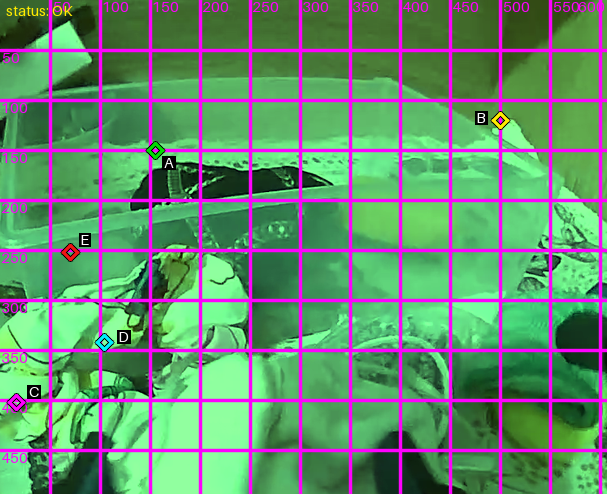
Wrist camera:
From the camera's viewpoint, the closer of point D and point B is point D.
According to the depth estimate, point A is 0.32m from the camera.
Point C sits 0.13m from the camera.
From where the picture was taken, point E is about 0.14m away.
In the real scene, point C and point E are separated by 0.05m, point to point.
